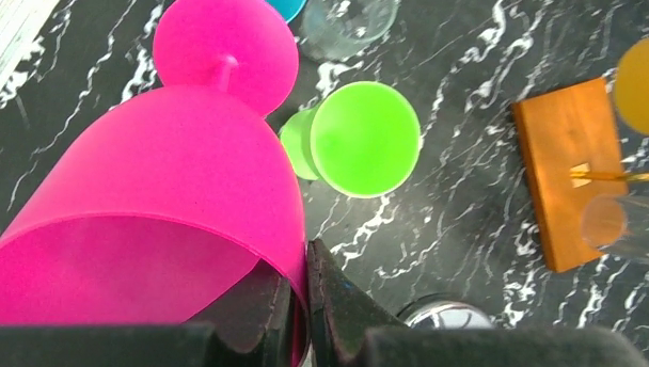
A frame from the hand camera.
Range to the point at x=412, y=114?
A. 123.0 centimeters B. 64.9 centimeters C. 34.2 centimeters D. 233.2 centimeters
C. 34.2 centimeters

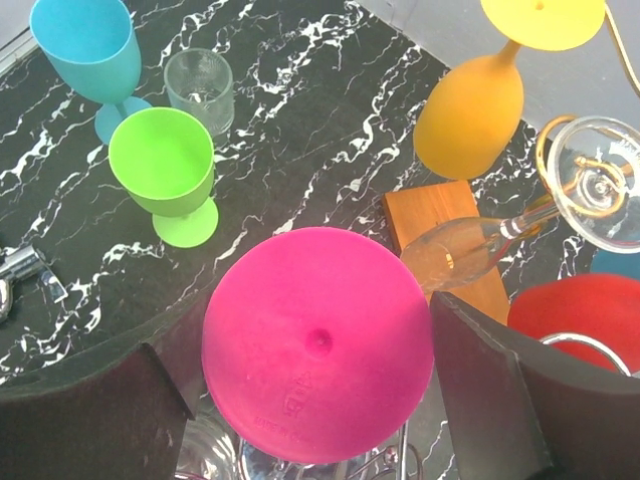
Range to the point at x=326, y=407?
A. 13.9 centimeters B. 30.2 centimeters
A. 13.9 centimeters

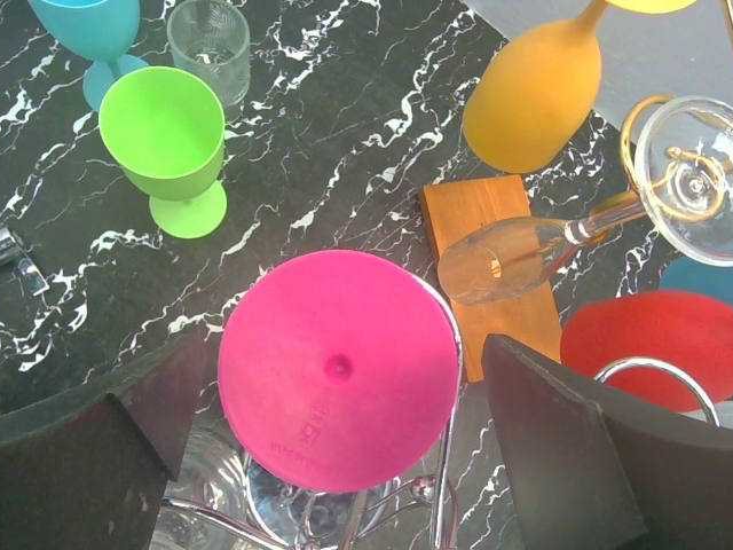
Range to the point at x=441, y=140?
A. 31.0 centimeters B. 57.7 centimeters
B. 57.7 centimeters

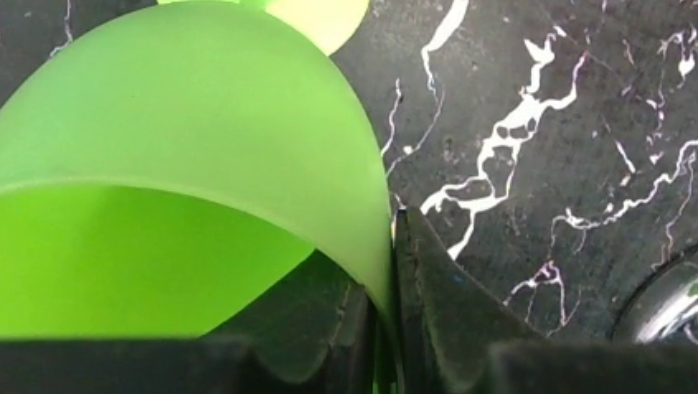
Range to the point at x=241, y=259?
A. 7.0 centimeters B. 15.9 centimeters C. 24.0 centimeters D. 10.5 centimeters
B. 15.9 centimeters

